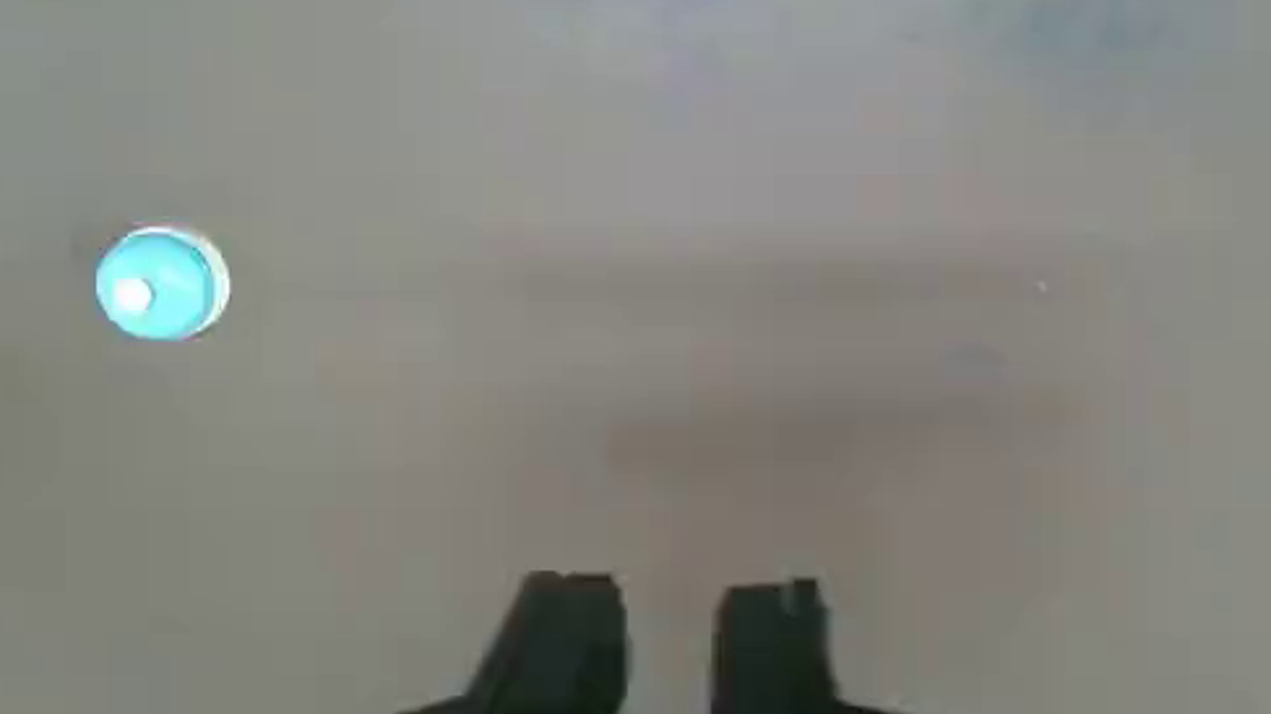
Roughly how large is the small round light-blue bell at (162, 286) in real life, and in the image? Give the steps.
Physical size ~ 6.1 cm
Edge pixels: (162, 228), (162, 340)
Apparent size = 340 - 228 = 112 px
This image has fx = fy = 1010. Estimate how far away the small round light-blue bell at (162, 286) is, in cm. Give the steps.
Depth = focal length * physical size / apparent size = 1010 * 6.1 / 112 = 55.0 cm
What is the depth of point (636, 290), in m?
0.569
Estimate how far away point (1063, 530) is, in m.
0.603
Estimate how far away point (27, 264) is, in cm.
56.3
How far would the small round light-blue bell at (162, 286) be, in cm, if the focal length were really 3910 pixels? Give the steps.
Depth = focal length * physical size / apparent size = 3910 * 6.1 / 112 = 213.0 cm
